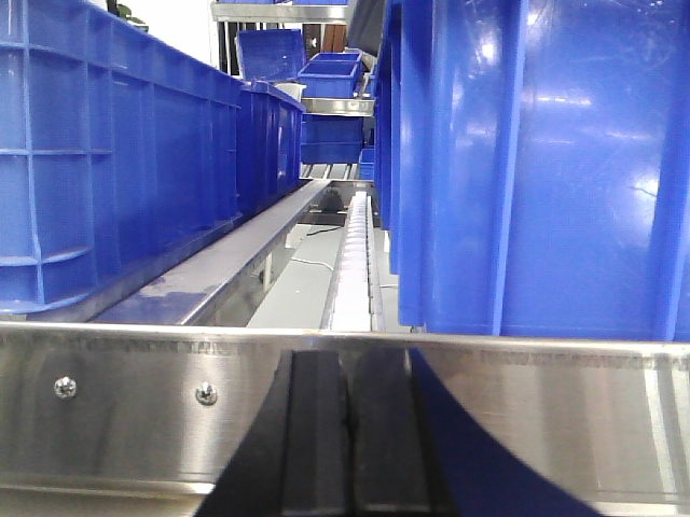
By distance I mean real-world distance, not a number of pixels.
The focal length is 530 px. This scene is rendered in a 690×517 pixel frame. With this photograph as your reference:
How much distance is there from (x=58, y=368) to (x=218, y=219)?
300mm

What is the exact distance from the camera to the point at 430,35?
8.88 inches

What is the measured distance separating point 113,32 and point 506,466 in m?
0.31

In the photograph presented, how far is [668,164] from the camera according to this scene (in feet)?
0.69

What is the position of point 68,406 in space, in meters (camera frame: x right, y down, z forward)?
(-0.118, 0.071, 0.230)

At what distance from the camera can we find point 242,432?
227mm

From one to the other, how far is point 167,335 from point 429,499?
192 mm

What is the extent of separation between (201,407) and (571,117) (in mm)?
192

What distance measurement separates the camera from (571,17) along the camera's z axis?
0.21 meters

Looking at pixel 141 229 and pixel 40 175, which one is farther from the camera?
pixel 141 229

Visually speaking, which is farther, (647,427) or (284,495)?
(647,427)

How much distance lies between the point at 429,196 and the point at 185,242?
0.26m

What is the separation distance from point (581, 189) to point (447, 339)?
0.08 m

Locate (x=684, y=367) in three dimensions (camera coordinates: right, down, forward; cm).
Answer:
(13.3, 5.0, 21.1)

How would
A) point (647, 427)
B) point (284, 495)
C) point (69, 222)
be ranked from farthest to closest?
point (69, 222), point (647, 427), point (284, 495)

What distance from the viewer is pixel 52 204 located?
267 mm

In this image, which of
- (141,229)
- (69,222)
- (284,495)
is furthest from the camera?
(141,229)

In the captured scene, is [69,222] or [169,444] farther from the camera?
[69,222]

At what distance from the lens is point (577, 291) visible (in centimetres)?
23.2

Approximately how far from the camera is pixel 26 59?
0.24 meters

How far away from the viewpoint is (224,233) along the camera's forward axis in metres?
0.53

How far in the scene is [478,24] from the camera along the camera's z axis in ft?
0.68

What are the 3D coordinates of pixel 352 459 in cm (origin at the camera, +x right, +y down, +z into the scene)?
(0.1, 3.2, 7.8)
